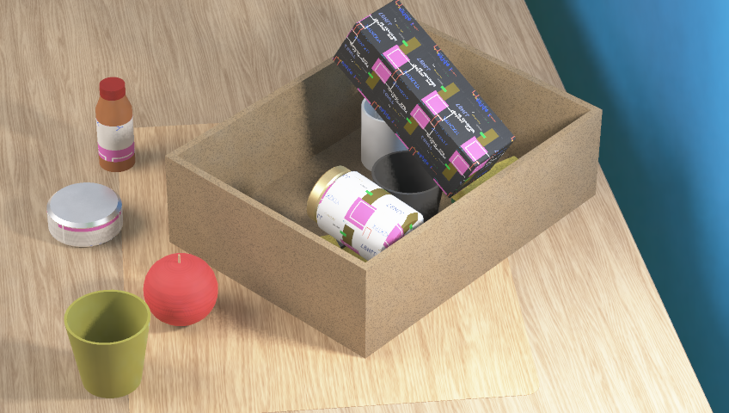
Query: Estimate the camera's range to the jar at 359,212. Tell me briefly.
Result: It's about 2.6 m away.
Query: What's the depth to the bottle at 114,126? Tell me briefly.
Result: 2.8 m from the camera.
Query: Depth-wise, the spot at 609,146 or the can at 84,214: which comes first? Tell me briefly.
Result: I'd say the can at 84,214.
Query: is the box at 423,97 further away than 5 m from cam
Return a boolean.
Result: false
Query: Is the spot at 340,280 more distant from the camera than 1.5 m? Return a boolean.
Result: true
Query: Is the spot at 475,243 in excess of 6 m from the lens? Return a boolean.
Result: false
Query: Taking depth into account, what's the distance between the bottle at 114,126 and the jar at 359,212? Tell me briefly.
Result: My estimate is 0.4 m.
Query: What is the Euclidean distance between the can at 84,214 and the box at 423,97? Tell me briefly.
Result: My estimate is 0.4 m.
